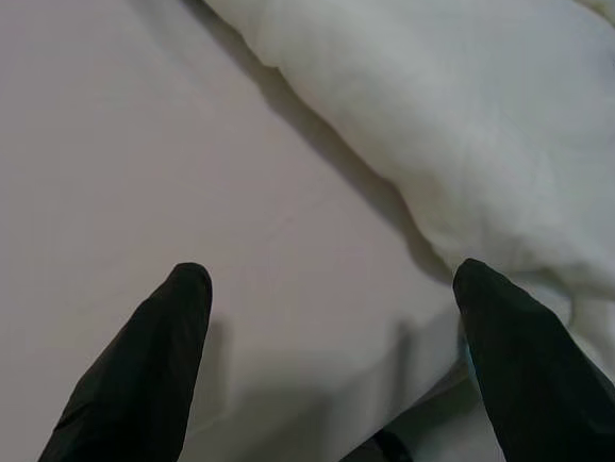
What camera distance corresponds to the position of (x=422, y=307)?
189 mm

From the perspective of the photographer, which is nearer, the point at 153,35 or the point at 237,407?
the point at 237,407

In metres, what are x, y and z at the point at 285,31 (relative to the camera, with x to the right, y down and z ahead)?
(-0.010, -0.092, 0.200)

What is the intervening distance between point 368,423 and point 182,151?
156 millimetres

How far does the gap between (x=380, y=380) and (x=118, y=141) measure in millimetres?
175

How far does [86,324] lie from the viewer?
177 millimetres

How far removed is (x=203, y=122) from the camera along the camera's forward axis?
23.0 cm

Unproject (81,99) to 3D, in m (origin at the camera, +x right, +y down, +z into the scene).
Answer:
(-0.128, -0.074, 0.241)

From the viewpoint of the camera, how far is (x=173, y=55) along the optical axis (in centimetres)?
25.7

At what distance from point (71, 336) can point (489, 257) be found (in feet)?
0.55

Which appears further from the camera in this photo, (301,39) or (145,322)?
(301,39)

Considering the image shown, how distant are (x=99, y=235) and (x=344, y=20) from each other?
14.5 centimetres

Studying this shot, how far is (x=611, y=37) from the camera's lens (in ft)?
0.64

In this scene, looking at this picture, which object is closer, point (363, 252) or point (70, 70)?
point (363, 252)

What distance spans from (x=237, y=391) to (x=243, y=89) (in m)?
0.16

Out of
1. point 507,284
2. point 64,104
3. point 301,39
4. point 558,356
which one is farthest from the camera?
point 64,104

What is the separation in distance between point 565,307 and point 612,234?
29 mm

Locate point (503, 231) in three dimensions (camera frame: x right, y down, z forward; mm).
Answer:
(67, 0, 149)

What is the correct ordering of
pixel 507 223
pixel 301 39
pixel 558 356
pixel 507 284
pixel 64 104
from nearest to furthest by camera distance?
pixel 558 356
pixel 507 284
pixel 507 223
pixel 301 39
pixel 64 104

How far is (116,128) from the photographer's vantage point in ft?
0.75

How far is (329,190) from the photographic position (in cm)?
21.3

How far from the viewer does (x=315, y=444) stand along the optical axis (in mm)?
177

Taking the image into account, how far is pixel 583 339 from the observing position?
15.1 cm
